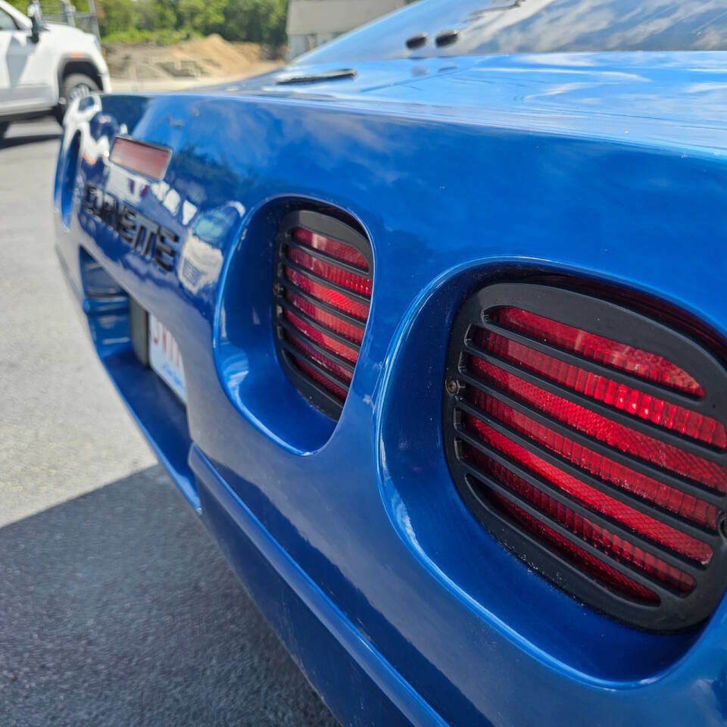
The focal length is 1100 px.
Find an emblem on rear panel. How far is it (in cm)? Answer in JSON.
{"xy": [132, 226], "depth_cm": 162.2}
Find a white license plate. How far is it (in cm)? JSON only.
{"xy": [166, 358], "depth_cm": 179.4}
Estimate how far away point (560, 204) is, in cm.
101.1
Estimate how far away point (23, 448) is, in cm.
234.9
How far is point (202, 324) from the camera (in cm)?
141.5
